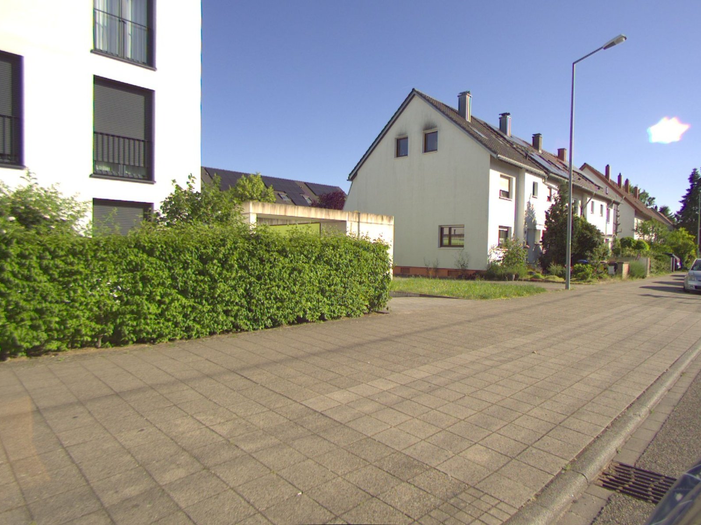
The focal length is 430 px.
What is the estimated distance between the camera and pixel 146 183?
11212 mm

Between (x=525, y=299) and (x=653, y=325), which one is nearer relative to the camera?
(x=653, y=325)

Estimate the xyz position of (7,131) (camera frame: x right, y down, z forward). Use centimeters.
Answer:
(-744, -274, 936)

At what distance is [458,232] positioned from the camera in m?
27.4

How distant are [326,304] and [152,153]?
6.76 metres

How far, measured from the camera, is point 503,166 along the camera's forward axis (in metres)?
23.8

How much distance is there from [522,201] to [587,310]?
16.2 meters

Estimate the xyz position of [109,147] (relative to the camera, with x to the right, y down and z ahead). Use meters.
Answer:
(-6.00, -2.77, 10.79)

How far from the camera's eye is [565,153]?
40.8m

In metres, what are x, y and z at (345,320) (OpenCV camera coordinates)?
(-0.10, 1.03, 7.99)

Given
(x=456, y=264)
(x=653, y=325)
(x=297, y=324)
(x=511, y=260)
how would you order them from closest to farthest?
1. (x=297, y=324)
2. (x=653, y=325)
3. (x=511, y=260)
4. (x=456, y=264)

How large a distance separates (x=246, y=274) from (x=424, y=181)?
20.4 metres

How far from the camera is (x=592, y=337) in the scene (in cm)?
749

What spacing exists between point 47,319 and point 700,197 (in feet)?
326

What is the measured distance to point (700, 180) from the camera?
259 feet

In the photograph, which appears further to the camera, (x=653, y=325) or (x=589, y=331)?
(x=653, y=325)

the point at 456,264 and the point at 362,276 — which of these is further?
the point at 456,264

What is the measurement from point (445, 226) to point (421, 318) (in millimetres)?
18268

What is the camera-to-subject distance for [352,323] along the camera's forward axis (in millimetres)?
7585

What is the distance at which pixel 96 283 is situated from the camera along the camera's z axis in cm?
564

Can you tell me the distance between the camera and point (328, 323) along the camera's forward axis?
25.3 ft

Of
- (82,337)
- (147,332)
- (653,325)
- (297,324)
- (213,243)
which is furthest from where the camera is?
(653,325)

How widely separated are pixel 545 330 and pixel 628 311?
169 inches
